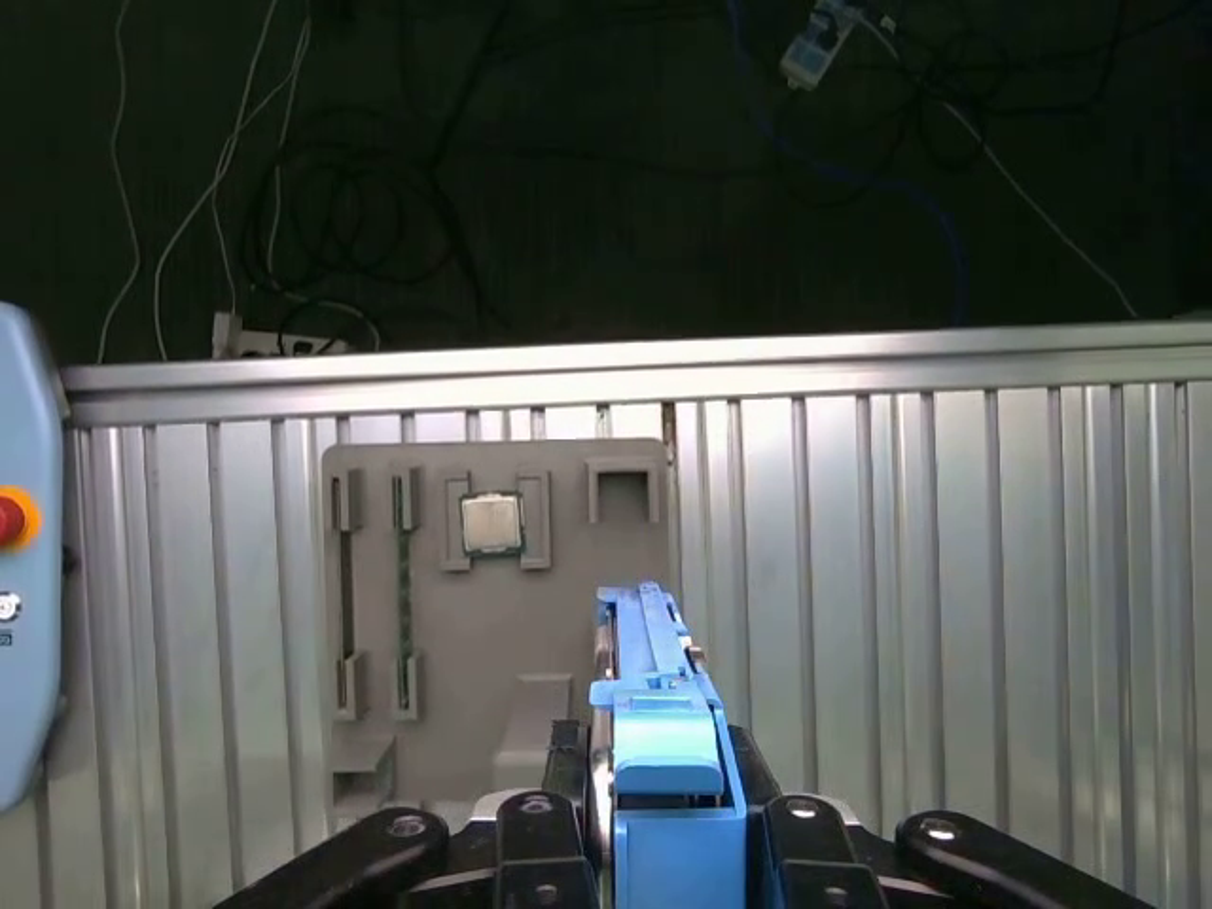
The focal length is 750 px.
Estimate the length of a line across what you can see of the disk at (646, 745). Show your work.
True span ≈ 2.5 cm
Edges: (591, 745), (731, 745)
Span in pixels = 731 - 591 = 140 px
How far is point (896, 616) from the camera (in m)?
0.46
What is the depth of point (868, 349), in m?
0.46
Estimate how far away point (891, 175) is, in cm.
129.7
